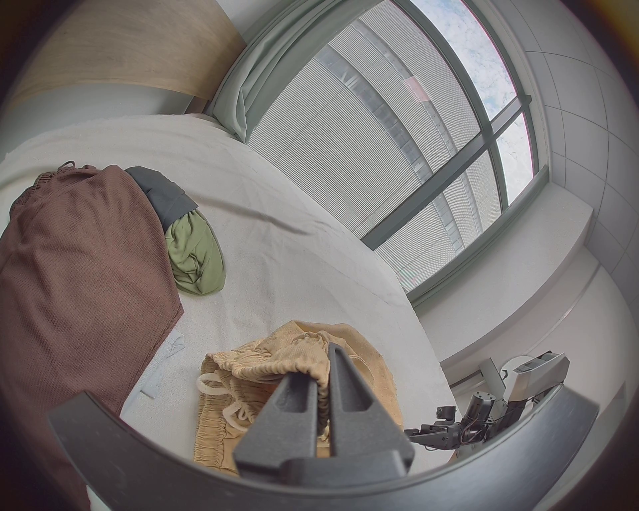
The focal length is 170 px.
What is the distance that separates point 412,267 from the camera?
5.750ft

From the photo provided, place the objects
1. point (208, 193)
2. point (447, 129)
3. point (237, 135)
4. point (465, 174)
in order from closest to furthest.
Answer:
point (208, 193) < point (237, 135) < point (447, 129) < point (465, 174)

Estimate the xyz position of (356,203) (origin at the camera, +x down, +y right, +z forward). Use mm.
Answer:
(-424, 301, 1345)

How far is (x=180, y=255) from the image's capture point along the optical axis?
20.6 centimetres

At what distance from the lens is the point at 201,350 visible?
0.573ft

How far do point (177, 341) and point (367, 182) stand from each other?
1.39 m

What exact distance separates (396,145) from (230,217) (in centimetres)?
128.8

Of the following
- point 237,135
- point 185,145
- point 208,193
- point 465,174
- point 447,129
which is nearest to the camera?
point 208,193

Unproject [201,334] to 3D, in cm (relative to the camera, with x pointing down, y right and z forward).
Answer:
(10.3, -15.4, 18.9)

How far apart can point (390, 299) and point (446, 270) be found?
1.34m

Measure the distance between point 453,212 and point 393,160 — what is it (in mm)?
831

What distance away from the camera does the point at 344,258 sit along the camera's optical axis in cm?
78.7

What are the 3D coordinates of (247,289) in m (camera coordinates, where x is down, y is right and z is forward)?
(0.060, -0.129, 0.295)

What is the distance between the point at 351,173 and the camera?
1.18 metres

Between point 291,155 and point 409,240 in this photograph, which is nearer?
point 291,155

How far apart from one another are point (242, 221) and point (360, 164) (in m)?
1.06

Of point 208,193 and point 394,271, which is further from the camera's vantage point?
point 394,271

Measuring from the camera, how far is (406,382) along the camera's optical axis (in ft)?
1.46

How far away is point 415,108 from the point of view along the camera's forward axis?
908 mm

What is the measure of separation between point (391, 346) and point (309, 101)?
1340 mm

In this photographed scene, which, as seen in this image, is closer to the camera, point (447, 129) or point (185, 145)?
point (185, 145)

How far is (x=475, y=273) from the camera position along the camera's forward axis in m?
1.56

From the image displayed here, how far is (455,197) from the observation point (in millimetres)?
1303
